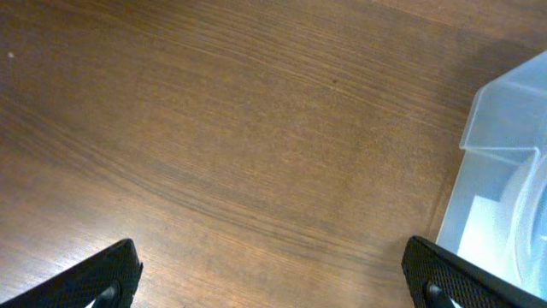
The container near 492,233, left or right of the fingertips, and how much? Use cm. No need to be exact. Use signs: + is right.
+21
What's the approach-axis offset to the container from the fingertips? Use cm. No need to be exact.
14
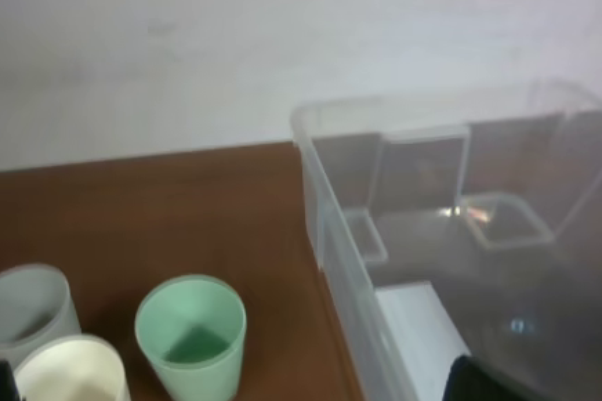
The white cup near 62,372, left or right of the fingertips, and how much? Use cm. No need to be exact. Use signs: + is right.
-12
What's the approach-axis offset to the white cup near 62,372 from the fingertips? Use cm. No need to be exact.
17
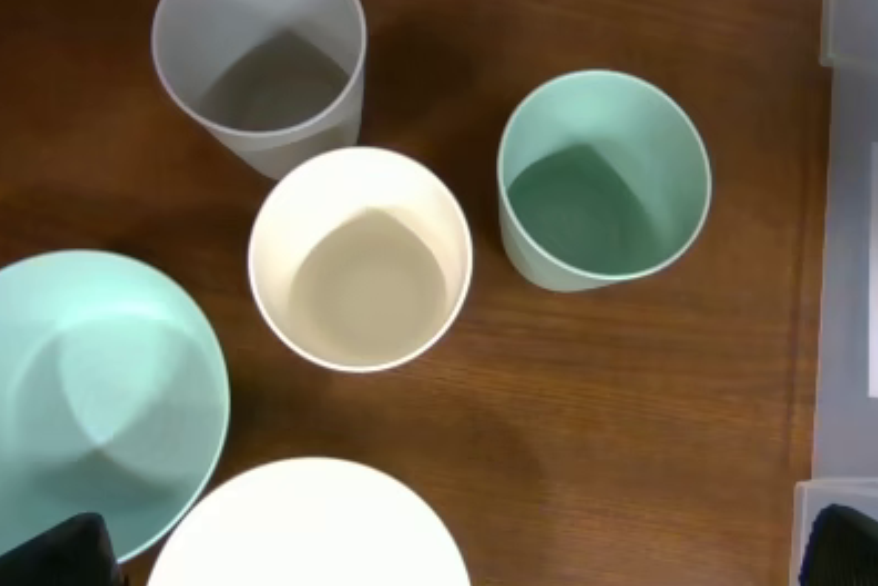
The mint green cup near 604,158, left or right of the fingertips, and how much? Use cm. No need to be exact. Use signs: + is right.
+6
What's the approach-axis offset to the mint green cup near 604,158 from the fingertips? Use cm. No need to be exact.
24
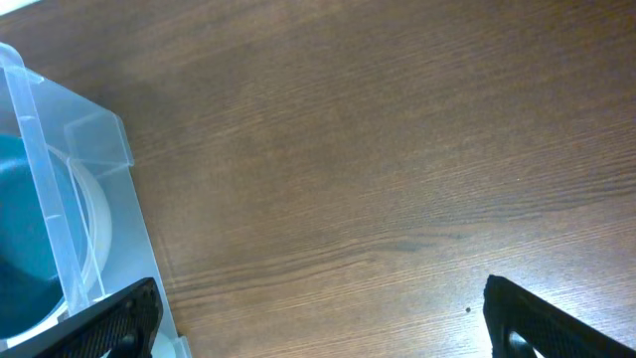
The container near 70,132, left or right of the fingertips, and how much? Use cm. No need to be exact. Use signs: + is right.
-23
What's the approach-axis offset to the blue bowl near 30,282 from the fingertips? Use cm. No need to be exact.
20
